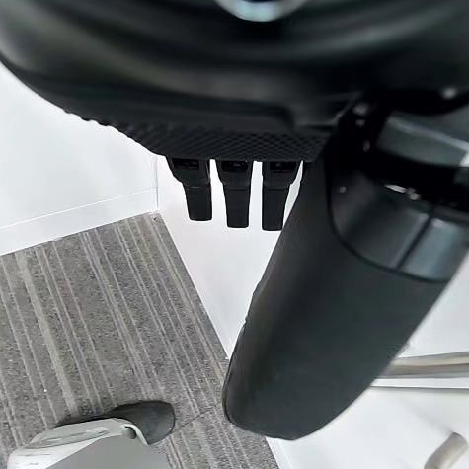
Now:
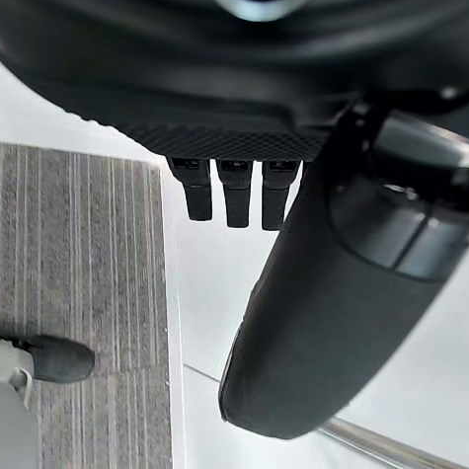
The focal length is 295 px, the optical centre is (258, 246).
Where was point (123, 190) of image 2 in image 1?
[137, 246]
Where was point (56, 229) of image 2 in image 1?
[94, 305]
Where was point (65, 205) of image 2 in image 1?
[93, 282]
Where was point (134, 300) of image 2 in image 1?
[186, 341]
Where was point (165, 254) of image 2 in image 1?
[197, 288]
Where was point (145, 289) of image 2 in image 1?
[192, 328]
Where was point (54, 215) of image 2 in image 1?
[88, 294]
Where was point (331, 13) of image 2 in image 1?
on the gripper
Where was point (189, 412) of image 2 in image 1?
hidden
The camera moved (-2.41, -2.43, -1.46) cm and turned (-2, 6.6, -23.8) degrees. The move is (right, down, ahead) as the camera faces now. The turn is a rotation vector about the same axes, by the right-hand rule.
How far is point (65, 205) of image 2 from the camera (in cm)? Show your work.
In image 1: (93, 282)
Lens distortion: small
With the camera's turn undone = (93, 282) rotated by (2, -6.6, 23.8) degrees = (47, 192)
Disparity in x = 47 − 65 = -18 px
Pixels from centre = 47 − 258 = -211 px
Depth = (focal length × move right − pixels from centre × move ahead) ÷ disparity = (295 × (-2.41) − (-211) × (-1.46)) ÷ (-18) = (-710.95 − 308.06) ÷ (-18) = -1019.01 ÷ (-18) = 56.6 cm
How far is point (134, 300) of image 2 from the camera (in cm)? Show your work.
In image 1: (186, 341)
Lens distortion: small
With the camera's turn undone = (186, 341) rotated by (2, -6.6, 23.8) degrees = (119, 288)
Disparity in x = 119 − 134 = -15 px
Pixels from centre = 119 − 258 = -139 px
Depth = (focal length × move right − pixels from centre × move ahead) ÷ disparity = (295 × (-2.41) − (-139) × (-1.46)) ÷ (-15) = (-710.95 − 202.94) ÷ (-15) = -913.89 ÷ (-15) = 60.9 cm
